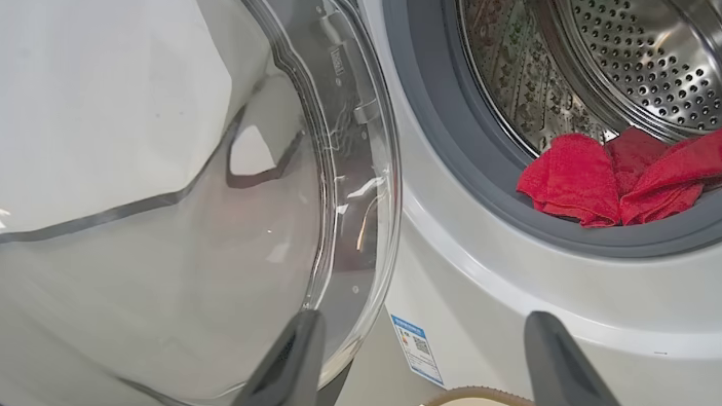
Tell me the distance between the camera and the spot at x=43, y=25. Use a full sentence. In this image, the depth of the spot at x=43, y=25 is roughly 221 mm.
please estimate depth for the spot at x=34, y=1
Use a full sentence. The spot at x=34, y=1 lies at roughly 218 mm from the camera.
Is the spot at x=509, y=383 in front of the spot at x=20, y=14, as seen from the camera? No
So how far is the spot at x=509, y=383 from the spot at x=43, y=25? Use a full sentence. The straight-line distance between the spot at x=509, y=383 and the spot at x=43, y=25 is 491 mm.
